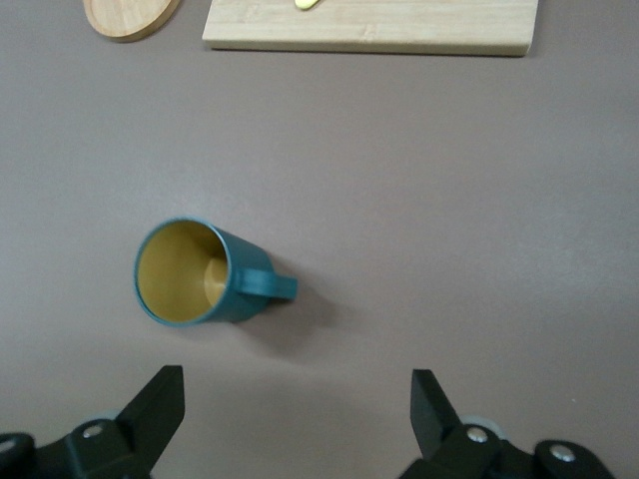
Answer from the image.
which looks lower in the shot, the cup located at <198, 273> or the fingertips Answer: The fingertips
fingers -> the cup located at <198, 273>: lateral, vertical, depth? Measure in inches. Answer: 4.2 inches left; 0.7 inches up; 7.7 inches forward
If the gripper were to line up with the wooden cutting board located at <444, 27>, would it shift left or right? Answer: Right
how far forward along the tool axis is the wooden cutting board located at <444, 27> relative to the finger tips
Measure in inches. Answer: Roughly 8.2 inches
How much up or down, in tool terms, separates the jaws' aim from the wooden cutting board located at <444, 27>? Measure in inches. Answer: 9.6 inches up
